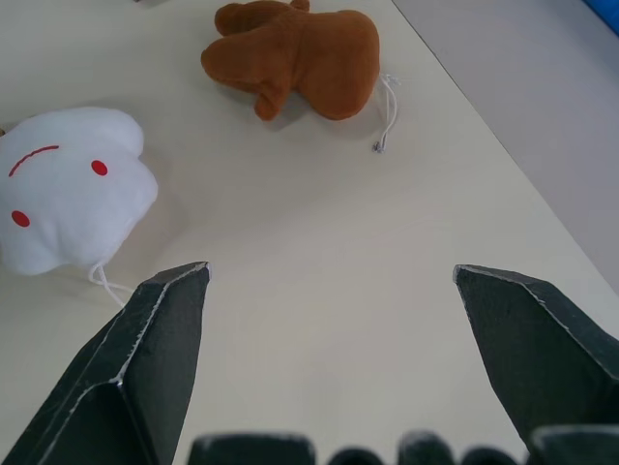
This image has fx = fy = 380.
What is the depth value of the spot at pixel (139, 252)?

Around 20.7 cm.

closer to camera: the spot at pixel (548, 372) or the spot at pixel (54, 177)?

The spot at pixel (548, 372).

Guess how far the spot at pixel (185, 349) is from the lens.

Around 8.2 cm.

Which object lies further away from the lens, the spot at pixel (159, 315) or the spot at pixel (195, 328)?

The spot at pixel (195, 328).

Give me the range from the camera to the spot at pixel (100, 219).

Around 18.0 cm.

